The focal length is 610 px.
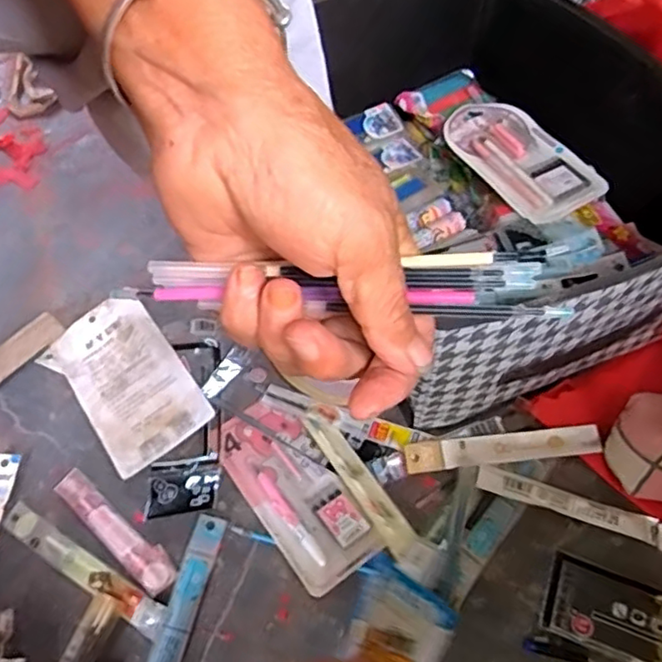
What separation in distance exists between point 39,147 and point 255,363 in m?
0.439

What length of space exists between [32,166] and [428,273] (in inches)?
27.75

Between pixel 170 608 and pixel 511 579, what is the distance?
0.274 metres

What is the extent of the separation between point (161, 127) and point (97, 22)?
44 millimetres

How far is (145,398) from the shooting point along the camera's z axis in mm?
572

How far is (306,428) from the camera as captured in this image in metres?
0.569

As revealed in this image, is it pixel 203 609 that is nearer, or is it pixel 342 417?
pixel 203 609

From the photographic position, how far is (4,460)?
0.547 metres

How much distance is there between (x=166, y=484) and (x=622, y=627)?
38.7 cm

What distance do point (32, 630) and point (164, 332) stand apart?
276 mm

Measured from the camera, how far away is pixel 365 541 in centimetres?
50.8

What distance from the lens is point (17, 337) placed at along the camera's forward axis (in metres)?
0.590

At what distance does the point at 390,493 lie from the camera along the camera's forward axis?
0.545 metres

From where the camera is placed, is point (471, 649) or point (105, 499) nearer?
point (471, 649)

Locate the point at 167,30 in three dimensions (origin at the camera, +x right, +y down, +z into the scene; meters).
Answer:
(-0.048, -0.088, 0.180)

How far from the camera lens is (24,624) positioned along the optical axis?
484 millimetres

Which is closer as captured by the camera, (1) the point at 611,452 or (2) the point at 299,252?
(2) the point at 299,252

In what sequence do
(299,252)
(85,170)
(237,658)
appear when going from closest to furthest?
(299,252), (237,658), (85,170)

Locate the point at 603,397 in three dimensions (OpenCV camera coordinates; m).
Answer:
(0.252, 0.061, 0.568)

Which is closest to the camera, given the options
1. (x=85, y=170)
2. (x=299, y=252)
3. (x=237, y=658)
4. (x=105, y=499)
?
(x=299, y=252)

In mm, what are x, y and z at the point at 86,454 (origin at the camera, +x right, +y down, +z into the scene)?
(-222, 112, 558)

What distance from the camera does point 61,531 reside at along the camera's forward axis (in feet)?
1.705

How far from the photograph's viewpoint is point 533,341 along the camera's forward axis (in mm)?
459
